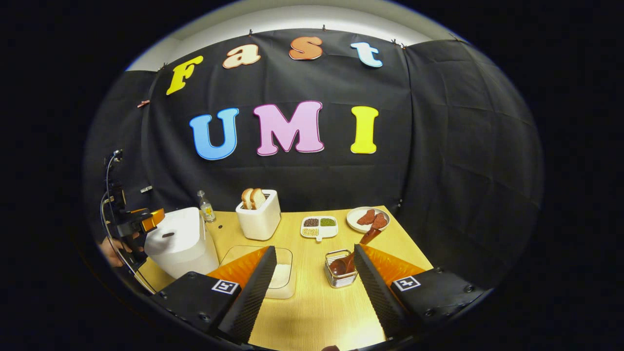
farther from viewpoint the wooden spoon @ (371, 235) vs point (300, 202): point (300, 202)
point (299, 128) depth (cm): 78.8
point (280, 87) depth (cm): 70.3
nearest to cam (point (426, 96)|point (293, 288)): point (293, 288)
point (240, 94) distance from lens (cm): 69.3
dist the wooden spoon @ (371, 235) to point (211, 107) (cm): 102.2
